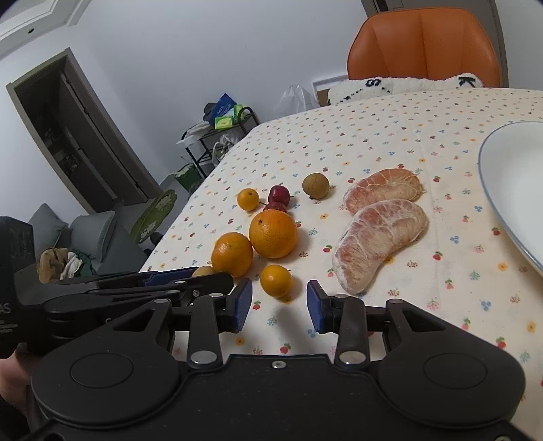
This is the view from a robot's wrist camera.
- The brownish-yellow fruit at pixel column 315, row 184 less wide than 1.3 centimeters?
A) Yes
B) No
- B)
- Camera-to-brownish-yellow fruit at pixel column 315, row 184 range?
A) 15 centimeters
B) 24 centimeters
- B)
